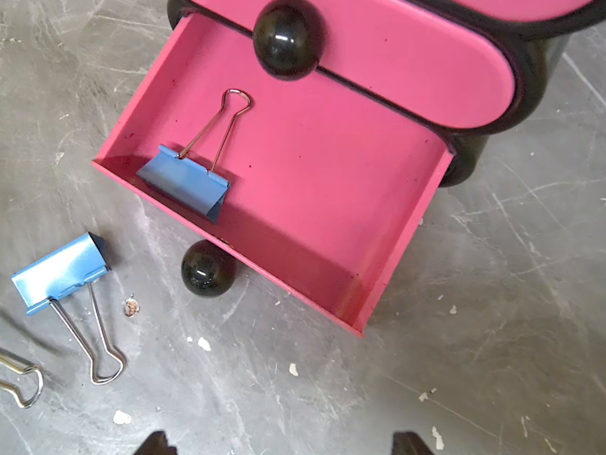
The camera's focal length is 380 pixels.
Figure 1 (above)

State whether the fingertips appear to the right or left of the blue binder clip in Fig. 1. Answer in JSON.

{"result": "right"}

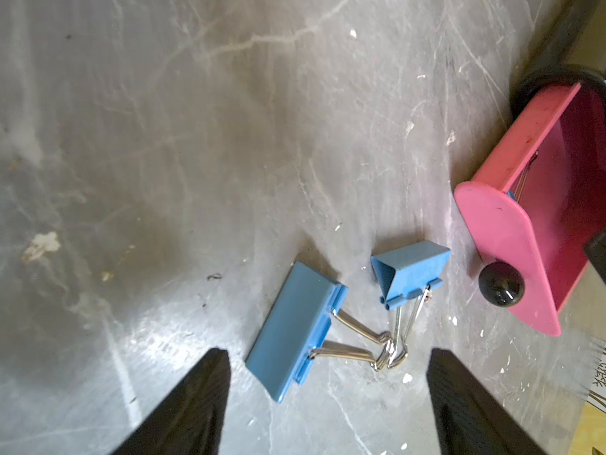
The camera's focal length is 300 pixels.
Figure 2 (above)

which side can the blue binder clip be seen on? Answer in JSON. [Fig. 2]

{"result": "right"}

